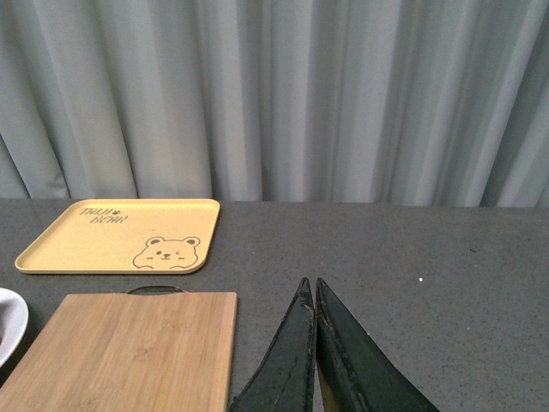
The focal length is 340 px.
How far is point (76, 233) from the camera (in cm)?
63.4
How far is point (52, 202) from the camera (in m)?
0.741
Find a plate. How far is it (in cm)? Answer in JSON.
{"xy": [14, 311], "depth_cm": 43.7}
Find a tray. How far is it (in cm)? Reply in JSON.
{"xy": [124, 236], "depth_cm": 62.7}
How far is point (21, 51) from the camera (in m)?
0.607
